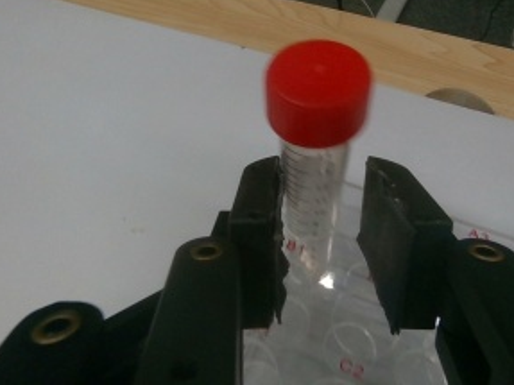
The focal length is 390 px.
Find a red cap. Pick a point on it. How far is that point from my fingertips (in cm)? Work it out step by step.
Where the fingertips would meet: pixel (315, 192), depth ~ 11.2 cm
Red cap: pixel (317, 74), depth ~ 7.2 cm
Forward = object depth - fingertip depth = 7.2 - 11.2 = -4.0 cm
Right of the fingertips ~ -0.3 cm
Down from the fingertips ~ -2.4 cm
Straight-line distance = sqrt(forward**2 + right**2 + down**2) = sqrt((-4.0)**2 + (-0.3)**2 + (-2.4)**2) = 4.7 cm
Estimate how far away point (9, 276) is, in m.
0.183
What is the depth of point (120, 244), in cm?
19.1
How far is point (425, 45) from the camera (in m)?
0.303
